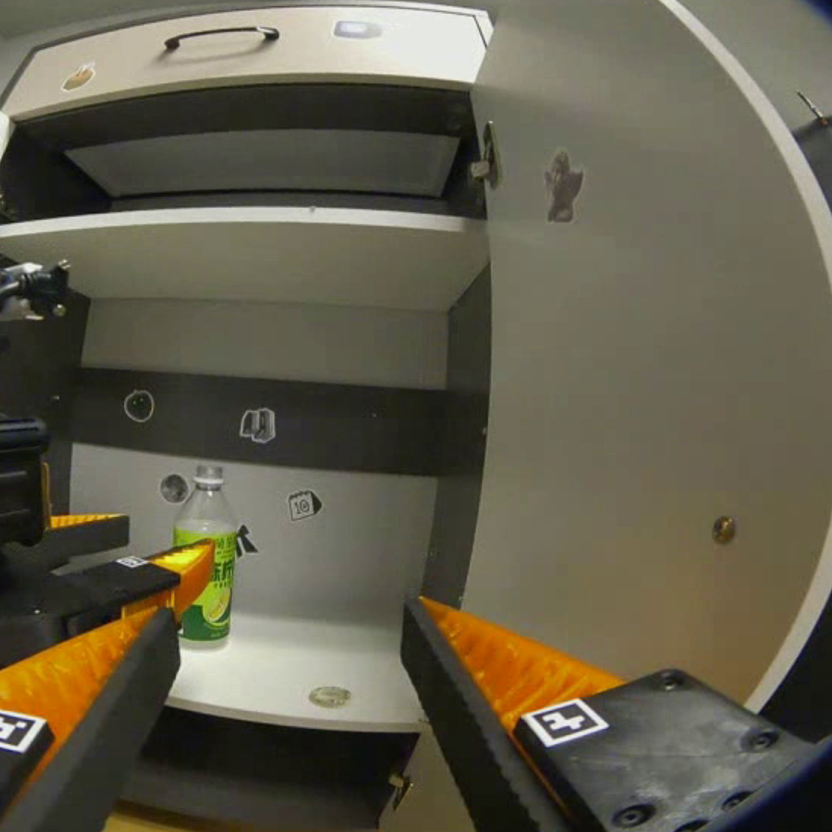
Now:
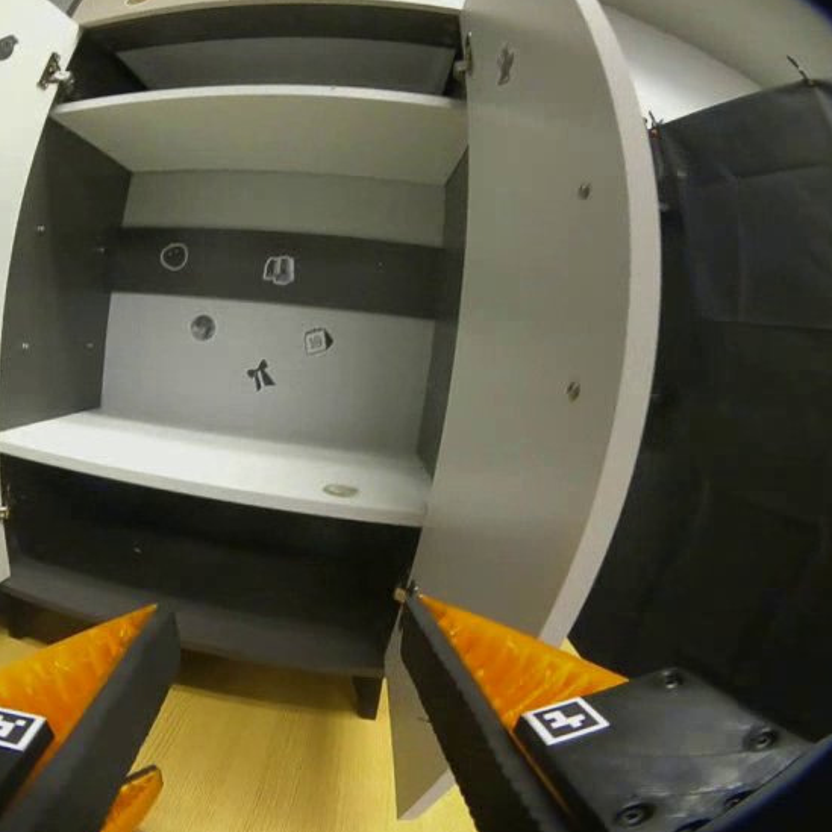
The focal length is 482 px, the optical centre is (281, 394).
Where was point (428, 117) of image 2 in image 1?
[431, 242]
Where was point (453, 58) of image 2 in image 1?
[462, 152]
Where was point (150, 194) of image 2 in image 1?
[111, 329]
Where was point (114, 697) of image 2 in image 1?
on the gripper
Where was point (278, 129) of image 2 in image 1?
[247, 260]
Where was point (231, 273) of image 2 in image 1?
[203, 428]
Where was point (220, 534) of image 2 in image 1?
hidden
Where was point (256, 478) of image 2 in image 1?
[233, 685]
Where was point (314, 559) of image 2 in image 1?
hidden
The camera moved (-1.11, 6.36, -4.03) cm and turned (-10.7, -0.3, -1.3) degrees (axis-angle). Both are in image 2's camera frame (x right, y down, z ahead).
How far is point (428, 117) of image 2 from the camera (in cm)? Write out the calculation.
Same point in image 1: (431, 242)
Lens distortion: too large to triangulate
Depth by eye: about 20.2 cm
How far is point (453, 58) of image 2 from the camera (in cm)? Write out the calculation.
Same point in image 1: (462, 152)
Lens distortion: too large to triangulate
Depth by eye: about 22.5 cm
